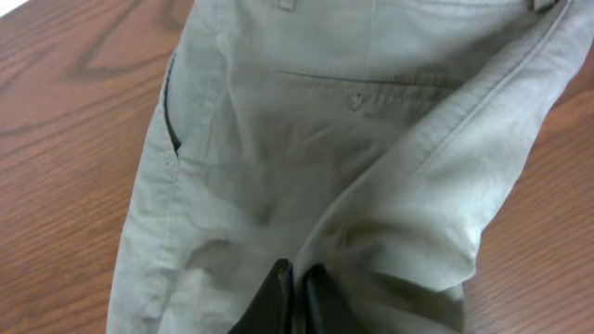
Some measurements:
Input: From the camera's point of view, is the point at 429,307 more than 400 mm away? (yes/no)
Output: no
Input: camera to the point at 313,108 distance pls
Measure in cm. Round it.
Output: Somewhere near 20 cm.
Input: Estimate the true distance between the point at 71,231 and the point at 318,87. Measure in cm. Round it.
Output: 23 cm or so.
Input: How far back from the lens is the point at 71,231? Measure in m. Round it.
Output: Roughly 0.25 m from the viewpoint.
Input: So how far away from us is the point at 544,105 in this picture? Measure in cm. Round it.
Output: The point at 544,105 sits about 20 cm away.
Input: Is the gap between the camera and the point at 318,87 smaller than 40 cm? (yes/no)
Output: yes
